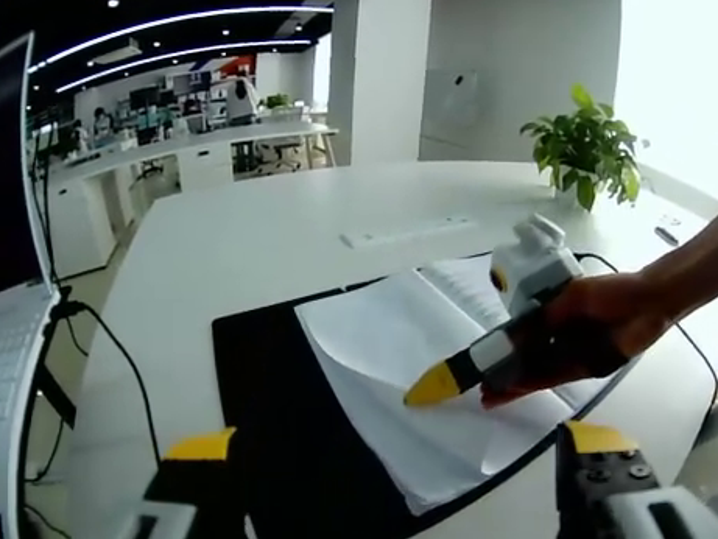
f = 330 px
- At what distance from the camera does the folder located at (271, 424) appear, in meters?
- 0.265 m
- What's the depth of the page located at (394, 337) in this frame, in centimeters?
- 36.3 cm
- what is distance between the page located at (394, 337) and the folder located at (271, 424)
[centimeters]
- 16.7 cm
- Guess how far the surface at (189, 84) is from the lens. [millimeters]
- 3840 mm
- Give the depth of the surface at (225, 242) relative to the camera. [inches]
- 23.5 in
